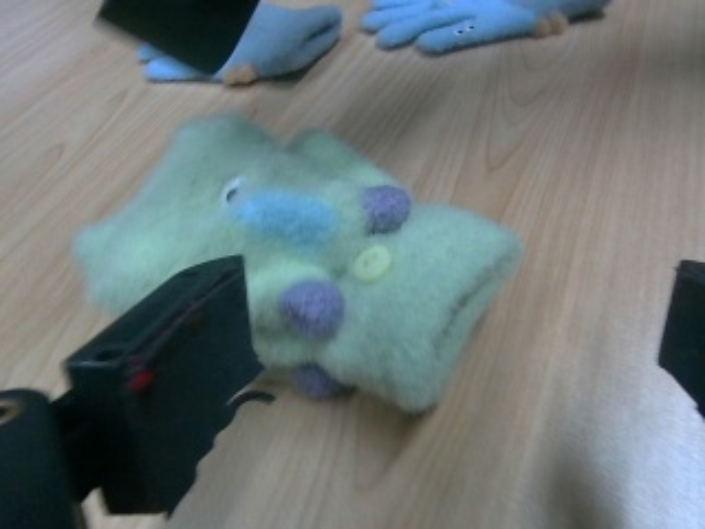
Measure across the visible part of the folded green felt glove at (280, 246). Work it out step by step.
Real size: about 10.3 cm
Endpoints: (141, 189), (475, 327)
Apparent size = sqrt((475 - 141)^2 + (327 - 189)^2) = 361 px
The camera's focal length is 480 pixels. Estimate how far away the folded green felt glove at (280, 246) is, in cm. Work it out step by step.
Depth = focal length * real size / apparent size = 480 * 10.3 / 361 = 13.7 cm
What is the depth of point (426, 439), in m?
0.132
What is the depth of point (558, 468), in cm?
12.3
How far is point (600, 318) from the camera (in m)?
0.149
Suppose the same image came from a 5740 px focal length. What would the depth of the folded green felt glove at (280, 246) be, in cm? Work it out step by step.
Depth = focal length * real size / apparent size = 5740 * 10.3 / 361 = 163.8 cm
